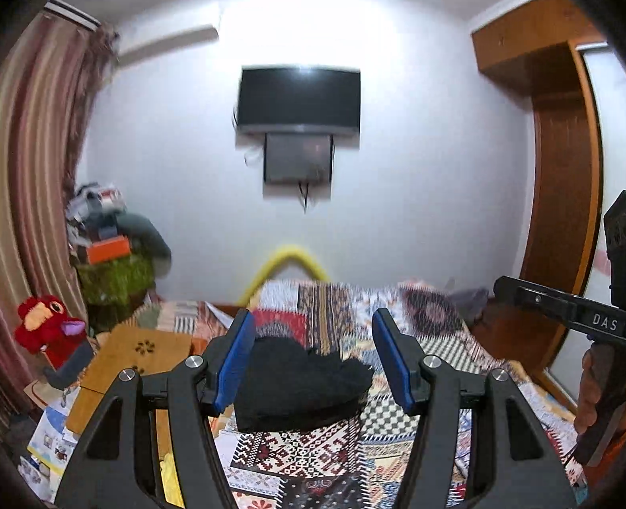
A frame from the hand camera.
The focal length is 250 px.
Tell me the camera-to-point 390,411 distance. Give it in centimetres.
40.8
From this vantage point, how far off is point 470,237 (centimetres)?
161.8
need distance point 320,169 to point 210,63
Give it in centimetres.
105.2
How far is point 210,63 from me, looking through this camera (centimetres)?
110.7
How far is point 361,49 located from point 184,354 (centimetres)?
186.9
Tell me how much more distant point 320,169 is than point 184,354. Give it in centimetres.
67.1
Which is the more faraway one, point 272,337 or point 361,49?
point 361,49
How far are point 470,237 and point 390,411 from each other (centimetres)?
167.7
